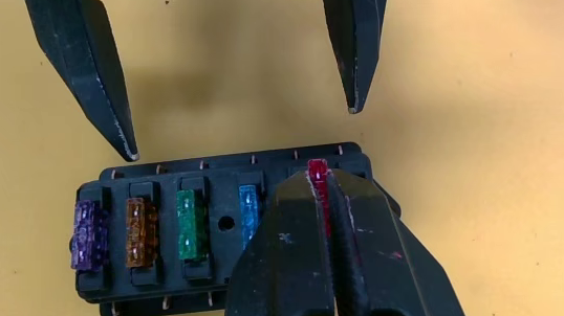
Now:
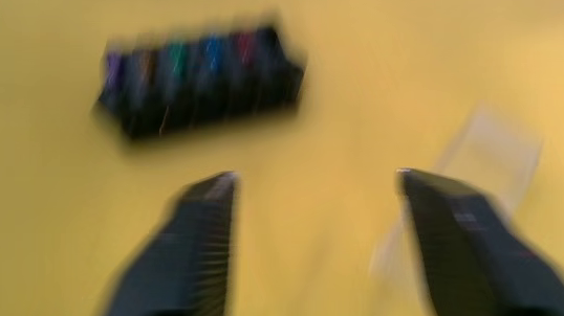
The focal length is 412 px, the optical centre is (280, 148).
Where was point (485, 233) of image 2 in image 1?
on the gripper
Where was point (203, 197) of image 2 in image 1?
on the gripper
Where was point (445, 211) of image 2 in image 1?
on the gripper
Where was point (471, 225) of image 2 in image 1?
on the gripper
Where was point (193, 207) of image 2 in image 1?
on the gripper
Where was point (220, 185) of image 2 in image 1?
on the gripper
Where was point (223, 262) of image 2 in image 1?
on the gripper
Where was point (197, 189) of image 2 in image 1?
on the gripper
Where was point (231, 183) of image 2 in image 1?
on the gripper
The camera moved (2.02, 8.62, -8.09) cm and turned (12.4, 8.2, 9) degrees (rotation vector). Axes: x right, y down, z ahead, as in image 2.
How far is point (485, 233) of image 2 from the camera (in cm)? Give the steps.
Match in image 1: it moves with the camera, so can't triangulate
Depth by eye ≈ 6.6 cm
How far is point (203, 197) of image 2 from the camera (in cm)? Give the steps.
Match in image 1: it moves with the camera, so can't triangulate
Depth by eye ≈ 7.8 cm
